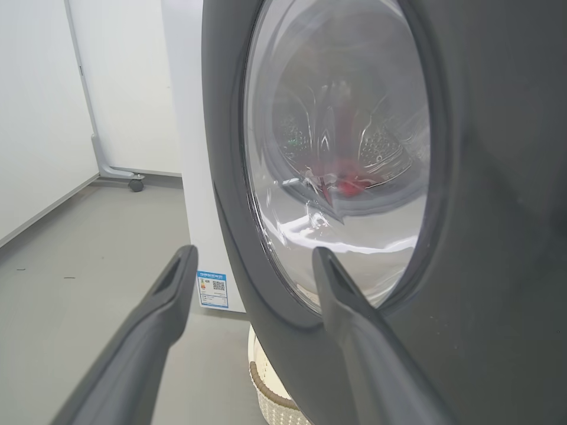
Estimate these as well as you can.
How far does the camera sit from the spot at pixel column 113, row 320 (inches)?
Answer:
23.3
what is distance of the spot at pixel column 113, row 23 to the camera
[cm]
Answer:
80.0
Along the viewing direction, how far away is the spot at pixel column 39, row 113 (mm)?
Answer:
752
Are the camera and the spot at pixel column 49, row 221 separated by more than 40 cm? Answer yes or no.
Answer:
yes
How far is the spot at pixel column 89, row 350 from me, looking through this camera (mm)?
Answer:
525
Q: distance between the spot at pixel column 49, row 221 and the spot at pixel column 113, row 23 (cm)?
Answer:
66.4
